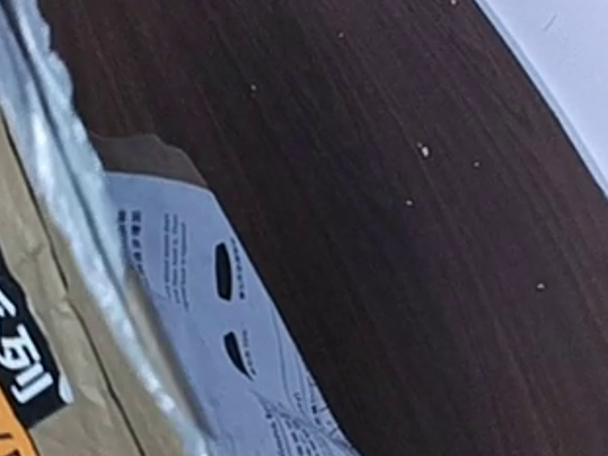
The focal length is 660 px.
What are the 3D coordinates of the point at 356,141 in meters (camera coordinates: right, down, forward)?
(0.040, -0.065, 0.501)

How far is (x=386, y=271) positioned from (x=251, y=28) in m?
0.227

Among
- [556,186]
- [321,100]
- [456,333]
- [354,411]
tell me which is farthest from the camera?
[556,186]

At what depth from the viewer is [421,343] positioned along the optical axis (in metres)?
0.435

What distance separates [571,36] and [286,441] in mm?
567

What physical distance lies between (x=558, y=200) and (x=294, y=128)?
23.9 cm

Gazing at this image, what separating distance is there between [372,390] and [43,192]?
1.164 feet

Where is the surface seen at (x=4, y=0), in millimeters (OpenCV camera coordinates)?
(-40, -32, 81)

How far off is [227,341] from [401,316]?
0.256 metres

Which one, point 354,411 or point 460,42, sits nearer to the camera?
point 354,411

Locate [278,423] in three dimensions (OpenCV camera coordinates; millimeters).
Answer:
(-6, 49, 161)

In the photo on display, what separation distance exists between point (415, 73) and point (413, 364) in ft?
0.863

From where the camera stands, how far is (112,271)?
7.7cm

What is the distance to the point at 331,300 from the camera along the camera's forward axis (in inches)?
16.84

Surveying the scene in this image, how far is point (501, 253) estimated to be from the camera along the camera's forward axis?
1.626 feet

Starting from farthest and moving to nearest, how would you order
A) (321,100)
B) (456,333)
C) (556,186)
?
(556,186), (321,100), (456,333)

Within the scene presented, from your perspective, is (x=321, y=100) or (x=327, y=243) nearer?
(x=327, y=243)

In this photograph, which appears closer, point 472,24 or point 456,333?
point 456,333

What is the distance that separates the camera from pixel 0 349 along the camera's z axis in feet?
0.357

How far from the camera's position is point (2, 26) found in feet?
0.249

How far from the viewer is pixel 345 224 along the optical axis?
0.460m

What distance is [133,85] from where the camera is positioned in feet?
1.518

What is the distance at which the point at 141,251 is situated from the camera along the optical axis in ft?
0.572
